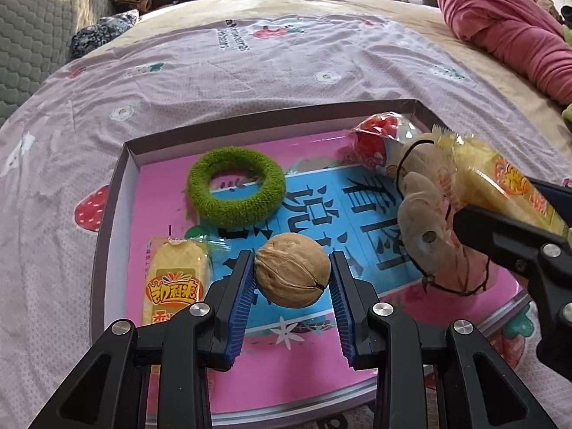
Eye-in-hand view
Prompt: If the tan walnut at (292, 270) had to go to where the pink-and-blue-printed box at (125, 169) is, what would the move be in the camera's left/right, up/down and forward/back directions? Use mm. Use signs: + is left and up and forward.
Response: +145, +48, +98

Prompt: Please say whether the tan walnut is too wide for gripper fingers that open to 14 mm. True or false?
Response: true

